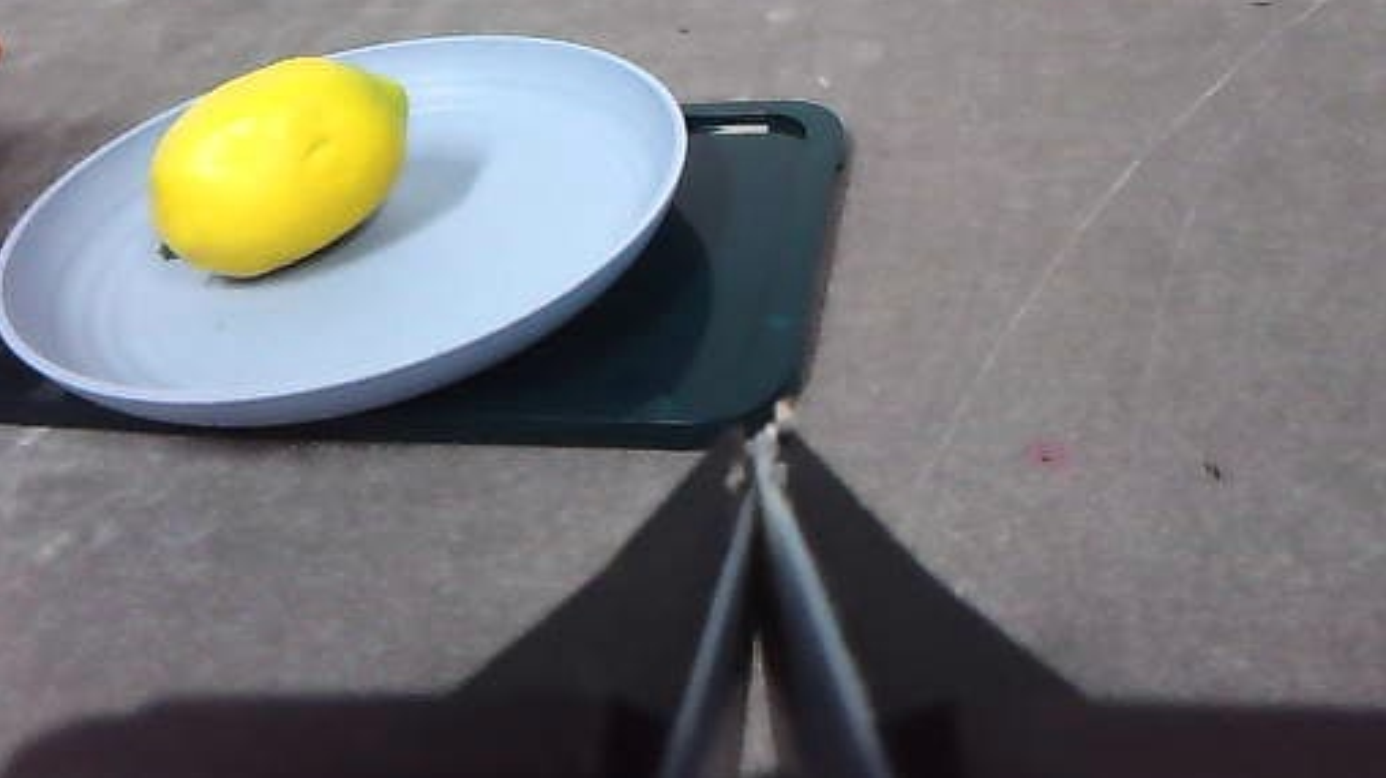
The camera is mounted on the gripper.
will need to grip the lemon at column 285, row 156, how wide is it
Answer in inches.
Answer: around 2.2 in
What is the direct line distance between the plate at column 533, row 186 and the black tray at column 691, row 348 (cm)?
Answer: around 9.9 cm
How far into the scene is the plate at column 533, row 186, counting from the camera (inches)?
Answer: around 15.6 in
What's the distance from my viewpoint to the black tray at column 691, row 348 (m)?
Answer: around 0.328 m
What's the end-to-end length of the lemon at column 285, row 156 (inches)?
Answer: around 3.0 in
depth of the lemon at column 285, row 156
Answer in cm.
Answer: around 34.3 cm
